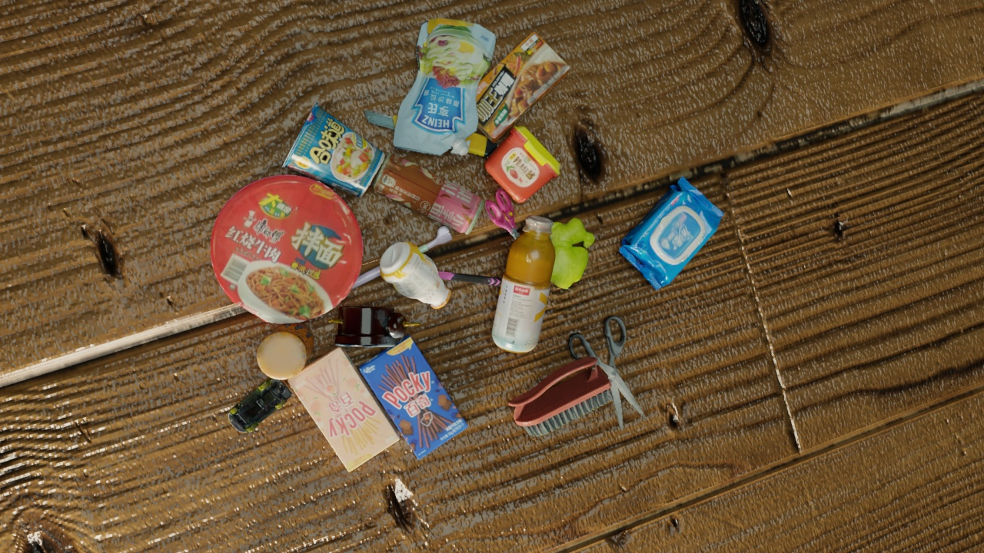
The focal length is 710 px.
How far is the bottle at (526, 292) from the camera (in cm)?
97.8
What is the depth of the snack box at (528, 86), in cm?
100.1
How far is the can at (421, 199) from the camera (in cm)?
97.5
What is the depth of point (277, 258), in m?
0.91
